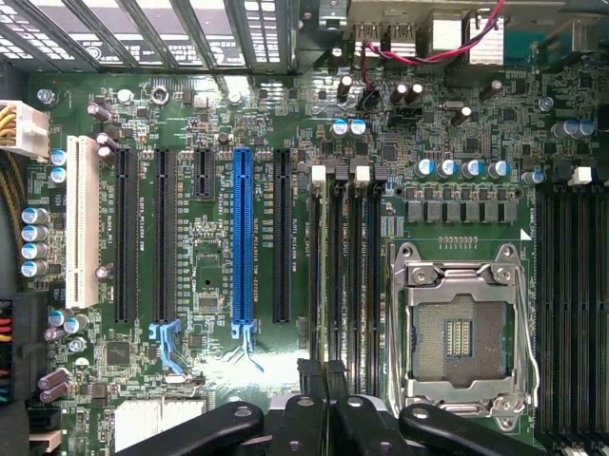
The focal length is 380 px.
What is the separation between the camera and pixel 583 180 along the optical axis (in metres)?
0.189

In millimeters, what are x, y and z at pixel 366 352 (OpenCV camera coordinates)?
(34, 65, 202)

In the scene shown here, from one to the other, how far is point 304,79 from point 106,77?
0.107 metres

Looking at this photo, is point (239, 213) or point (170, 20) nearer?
point (170, 20)

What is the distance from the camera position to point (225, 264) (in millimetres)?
201

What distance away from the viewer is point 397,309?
0.202 metres

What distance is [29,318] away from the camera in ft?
0.599

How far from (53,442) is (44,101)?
0.180 meters

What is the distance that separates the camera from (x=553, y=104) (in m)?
0.208

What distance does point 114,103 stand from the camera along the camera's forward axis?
0.656ft

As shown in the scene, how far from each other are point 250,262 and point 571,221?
17.8 centimetres

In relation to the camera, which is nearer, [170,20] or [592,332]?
[170,20]

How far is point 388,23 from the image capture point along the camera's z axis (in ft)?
0.606

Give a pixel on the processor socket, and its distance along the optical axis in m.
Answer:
(461, 332), 0.202 m

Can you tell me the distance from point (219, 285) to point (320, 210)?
0.068 metres

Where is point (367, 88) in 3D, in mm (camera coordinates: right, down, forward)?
(33, -74, 192)

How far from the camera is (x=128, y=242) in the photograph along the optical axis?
0.197 metres

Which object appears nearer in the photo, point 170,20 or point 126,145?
point 170,20
